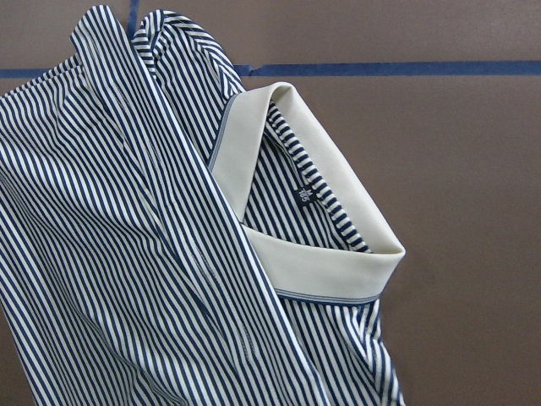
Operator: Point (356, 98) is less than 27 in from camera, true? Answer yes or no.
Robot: Yes.
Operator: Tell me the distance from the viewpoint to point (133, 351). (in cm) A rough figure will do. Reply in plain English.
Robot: In camera coordinates, point (133, 351) has a depth of 29 cm.
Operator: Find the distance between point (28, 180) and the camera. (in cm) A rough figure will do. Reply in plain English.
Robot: Point (28, 180) appears at a camera distance of 33 cm.
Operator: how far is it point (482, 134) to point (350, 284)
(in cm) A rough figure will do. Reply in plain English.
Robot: Point (482, 134) and point (350, 284) are 14 cm apart.
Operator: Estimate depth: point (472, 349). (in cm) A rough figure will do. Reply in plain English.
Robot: Looking through the camera, point (472, 349) is about 26 cm away.
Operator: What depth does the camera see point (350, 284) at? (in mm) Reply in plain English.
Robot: The z-distance from the camera to point (350, 284) is 258 mm.
